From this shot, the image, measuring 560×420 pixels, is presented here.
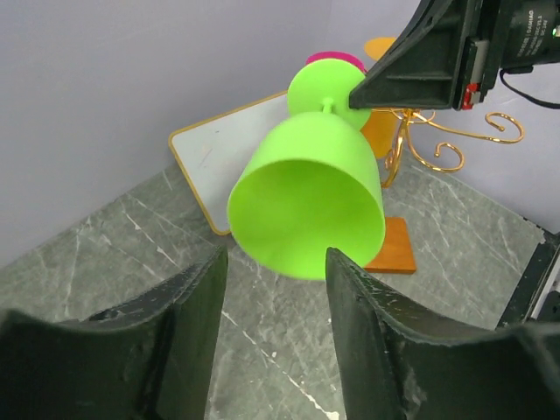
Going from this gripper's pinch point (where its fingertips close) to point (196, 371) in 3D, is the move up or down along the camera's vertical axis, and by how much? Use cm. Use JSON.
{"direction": "down", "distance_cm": 2.8}

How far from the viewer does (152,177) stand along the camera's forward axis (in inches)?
29.41

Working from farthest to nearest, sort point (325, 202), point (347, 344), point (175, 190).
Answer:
point (175, 190) → point (325, 202) → point (347, 344)

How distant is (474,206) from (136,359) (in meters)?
0.846

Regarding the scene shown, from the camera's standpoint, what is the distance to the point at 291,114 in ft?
1.004

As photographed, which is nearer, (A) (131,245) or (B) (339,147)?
(B) (339,147)

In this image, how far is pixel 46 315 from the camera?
55.6cm

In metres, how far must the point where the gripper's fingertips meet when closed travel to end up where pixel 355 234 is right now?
0.067

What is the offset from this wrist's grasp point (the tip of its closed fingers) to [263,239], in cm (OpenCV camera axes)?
(-1.1, -0.2, 6.0)

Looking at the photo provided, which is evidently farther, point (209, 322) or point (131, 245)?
point (131, 245)

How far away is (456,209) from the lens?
2.473 feet

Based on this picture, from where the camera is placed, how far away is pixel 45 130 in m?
0.518

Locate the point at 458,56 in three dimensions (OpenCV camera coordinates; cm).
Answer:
(13.2, -11.5, 24.9)

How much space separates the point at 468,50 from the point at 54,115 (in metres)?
0.550

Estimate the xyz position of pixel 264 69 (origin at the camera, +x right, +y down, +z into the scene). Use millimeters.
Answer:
(-34, -339, 811)

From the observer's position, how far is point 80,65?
0.501 meters

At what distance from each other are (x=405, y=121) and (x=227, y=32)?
42.8 centimetres

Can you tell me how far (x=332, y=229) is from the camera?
0.209 meters

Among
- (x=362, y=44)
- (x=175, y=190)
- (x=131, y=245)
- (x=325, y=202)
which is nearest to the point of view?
(x=325, y=202)

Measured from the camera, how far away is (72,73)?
0.499 metres

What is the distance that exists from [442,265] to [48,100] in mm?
729

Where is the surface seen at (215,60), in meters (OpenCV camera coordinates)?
(-0.128, -0.306, 0.687)

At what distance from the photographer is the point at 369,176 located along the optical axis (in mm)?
185

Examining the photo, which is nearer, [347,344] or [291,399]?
[347,344]

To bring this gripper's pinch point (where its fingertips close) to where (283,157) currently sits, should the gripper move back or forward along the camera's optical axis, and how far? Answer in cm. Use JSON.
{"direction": "forward", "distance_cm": 2.2}

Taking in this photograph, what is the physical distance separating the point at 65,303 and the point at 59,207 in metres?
0.172

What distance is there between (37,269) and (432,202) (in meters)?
0.799
